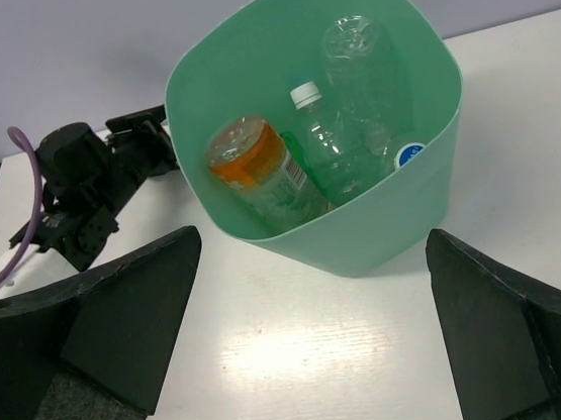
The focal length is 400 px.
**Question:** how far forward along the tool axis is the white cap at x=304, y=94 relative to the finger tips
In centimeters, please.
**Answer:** 25.9cm

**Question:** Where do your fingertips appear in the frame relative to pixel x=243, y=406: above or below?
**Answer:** above

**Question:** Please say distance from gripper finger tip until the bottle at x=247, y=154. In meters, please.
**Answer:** 0.196m

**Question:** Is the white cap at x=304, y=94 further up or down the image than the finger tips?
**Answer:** up

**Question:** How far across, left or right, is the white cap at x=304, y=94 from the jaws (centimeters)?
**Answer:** 1.9cm to the left

